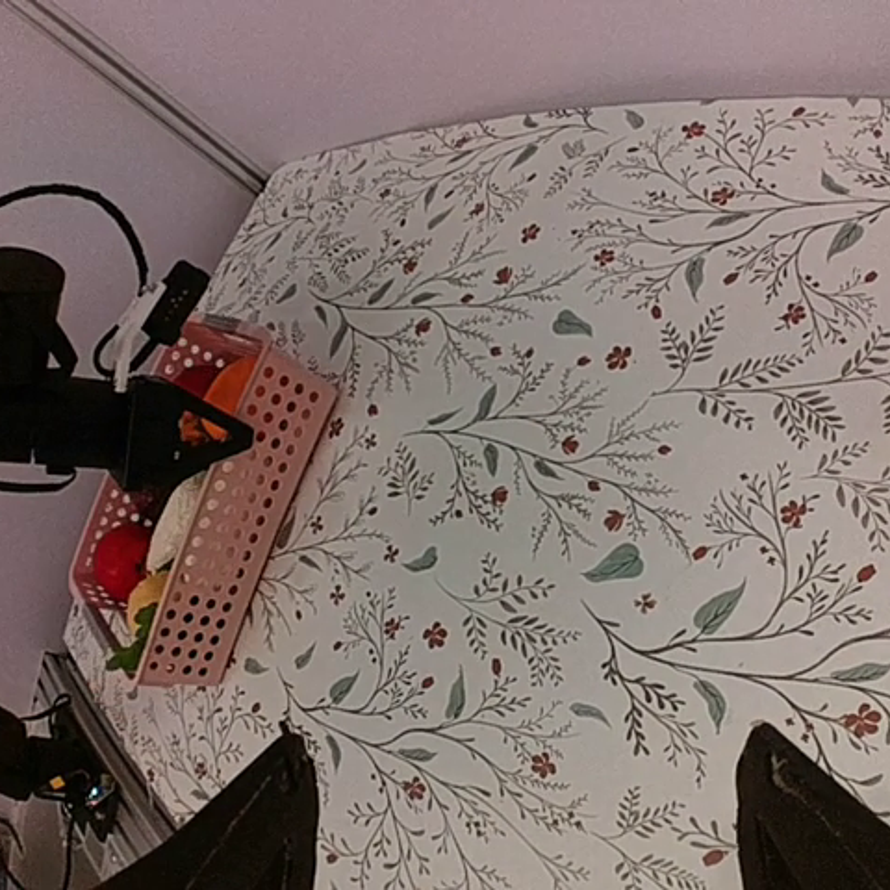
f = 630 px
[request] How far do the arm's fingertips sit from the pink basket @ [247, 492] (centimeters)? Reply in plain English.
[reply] The distance from the fingertips to the pink basket is 39.8 centimetres.
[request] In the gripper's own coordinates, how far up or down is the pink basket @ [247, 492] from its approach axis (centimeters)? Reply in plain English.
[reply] For the arm to point straight at the pink basket @ [247, 492], its up/down shift in the gripper's frame is 13.2 centimetres down.
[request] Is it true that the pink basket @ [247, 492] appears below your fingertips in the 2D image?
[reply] No.
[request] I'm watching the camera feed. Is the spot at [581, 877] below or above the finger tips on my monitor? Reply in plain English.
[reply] The spot at [581, 877] appears below the finger tips in the photo.
